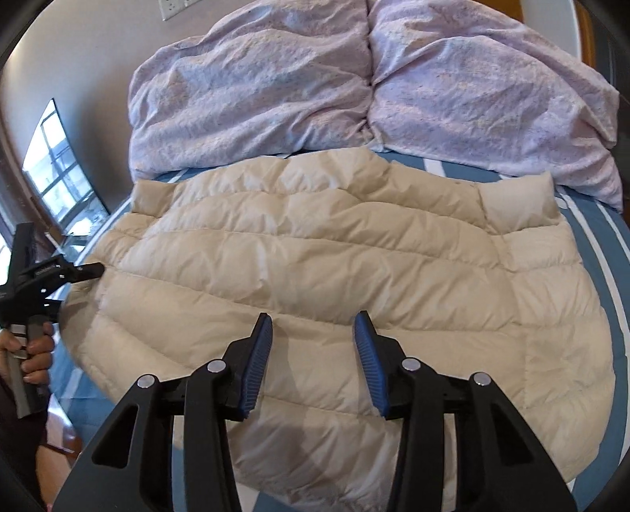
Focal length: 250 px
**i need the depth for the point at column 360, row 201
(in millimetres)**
about 173 millimetres

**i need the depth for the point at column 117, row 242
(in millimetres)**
about 212 millimetres

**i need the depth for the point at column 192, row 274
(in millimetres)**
about 155 millimetres

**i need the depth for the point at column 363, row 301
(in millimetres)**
about 129 millimetres

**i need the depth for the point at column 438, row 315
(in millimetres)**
about 122 millimetres

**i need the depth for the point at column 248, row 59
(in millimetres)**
about 324 millimetres

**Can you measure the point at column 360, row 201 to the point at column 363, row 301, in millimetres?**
about 78 millimetres

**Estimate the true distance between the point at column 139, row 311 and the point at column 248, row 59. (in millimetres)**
about 431 millimetres

